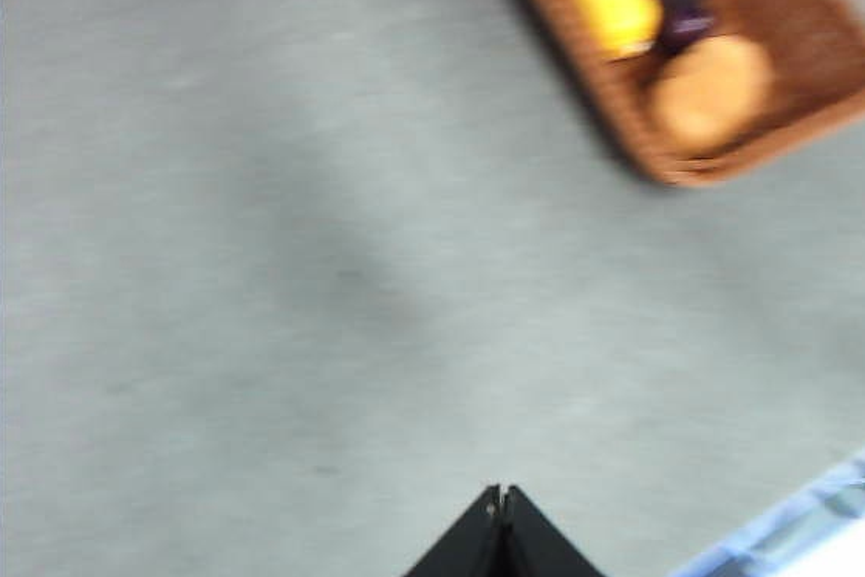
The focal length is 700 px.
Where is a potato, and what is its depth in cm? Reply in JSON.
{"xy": [711, 90], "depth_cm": 46.5}
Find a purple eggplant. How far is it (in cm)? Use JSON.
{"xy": [686, 19], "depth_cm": 48.5}
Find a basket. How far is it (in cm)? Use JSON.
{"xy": [830, 64], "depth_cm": 50.5}
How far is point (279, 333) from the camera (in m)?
0.425
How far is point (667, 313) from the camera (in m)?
0.459
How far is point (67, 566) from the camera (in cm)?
37.7
